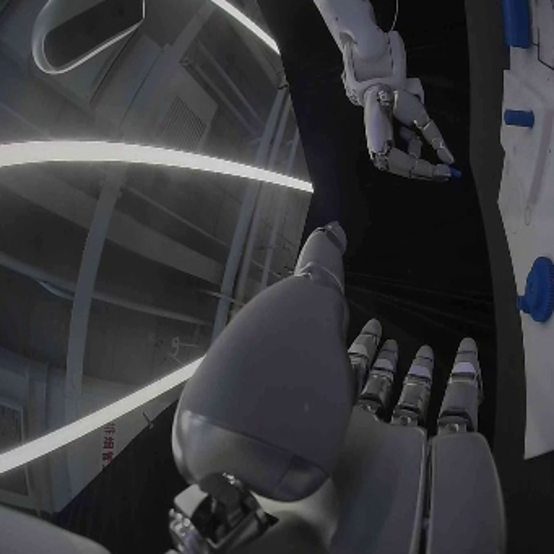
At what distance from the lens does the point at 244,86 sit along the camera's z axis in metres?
2.617

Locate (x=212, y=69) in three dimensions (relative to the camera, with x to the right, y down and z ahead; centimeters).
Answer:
(-94.0, -218.7, 237.6)

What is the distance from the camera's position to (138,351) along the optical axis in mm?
2205

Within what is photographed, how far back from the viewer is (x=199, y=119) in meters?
2.410

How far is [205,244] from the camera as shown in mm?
2518

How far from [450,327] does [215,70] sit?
3.323 m

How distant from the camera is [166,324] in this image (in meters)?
2.435

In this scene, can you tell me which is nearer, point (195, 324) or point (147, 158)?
point (147, 158)

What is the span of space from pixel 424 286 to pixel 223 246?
2.243 m

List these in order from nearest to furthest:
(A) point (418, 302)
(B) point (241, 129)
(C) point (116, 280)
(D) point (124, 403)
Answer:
(A) point (418, 302) < (D) point (124, 403) < (C) point (116, 280) < (B) point (241, 129)

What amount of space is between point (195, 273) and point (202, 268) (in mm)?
91

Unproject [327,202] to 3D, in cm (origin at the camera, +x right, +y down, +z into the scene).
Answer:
(38.2, -46.7, 162.4)

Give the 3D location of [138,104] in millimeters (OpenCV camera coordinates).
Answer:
(-1589, -1497, 1919)

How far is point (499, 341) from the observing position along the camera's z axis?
0.244 meters

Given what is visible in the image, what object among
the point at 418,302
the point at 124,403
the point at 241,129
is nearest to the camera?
the point at 418,302

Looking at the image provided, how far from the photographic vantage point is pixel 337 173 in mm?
1525

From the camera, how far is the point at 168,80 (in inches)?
81.91

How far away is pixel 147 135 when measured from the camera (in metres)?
2.040

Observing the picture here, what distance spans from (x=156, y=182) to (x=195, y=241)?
0.679 meters

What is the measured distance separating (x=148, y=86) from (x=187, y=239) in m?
1.529

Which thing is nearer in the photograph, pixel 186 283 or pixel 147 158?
pixel 147 158

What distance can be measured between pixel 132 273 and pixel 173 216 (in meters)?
0.654

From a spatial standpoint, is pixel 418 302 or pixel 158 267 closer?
pixel 418 302
